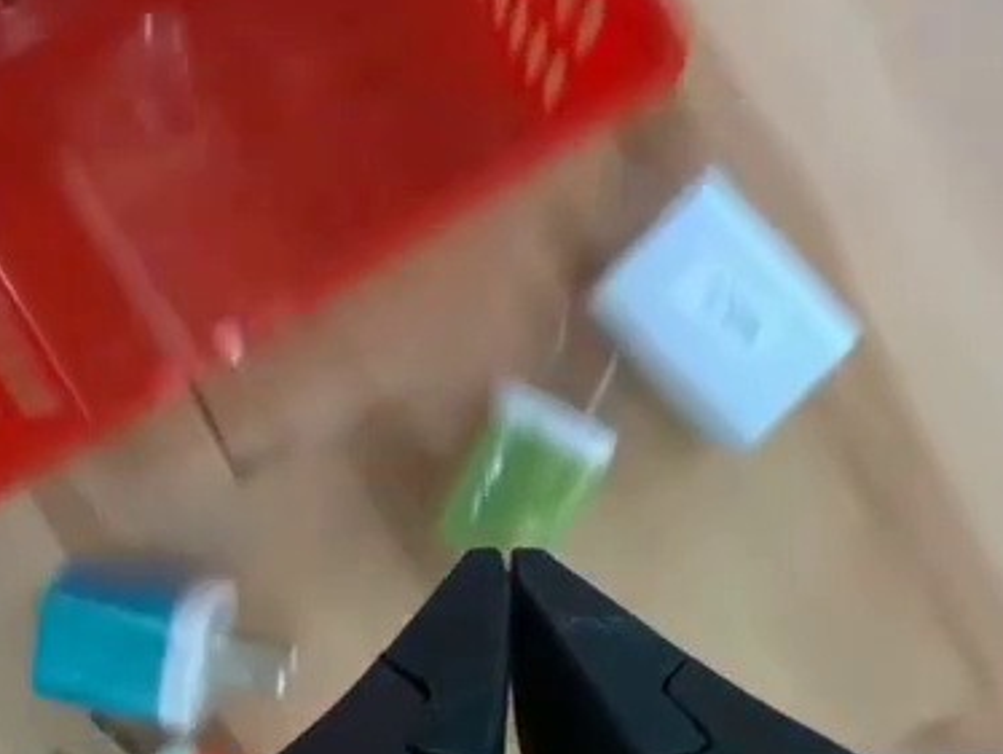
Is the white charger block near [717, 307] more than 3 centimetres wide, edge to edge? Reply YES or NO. YES
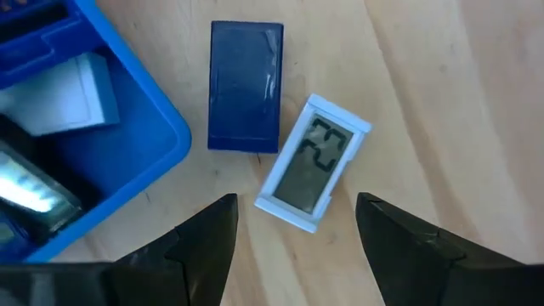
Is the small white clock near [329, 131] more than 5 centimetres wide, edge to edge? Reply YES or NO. NO
